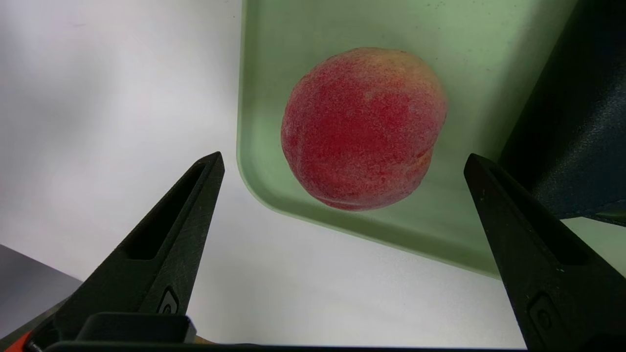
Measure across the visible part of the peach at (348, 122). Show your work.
Real size ≈ 6.1 cm
Edge pixels: (288, 101), (432, 151)
Apparent size = √((432 − 288)² + (151 − 101)²) = 152 px
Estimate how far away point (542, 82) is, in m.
0.131
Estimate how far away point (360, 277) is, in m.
0.214
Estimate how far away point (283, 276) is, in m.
0.238
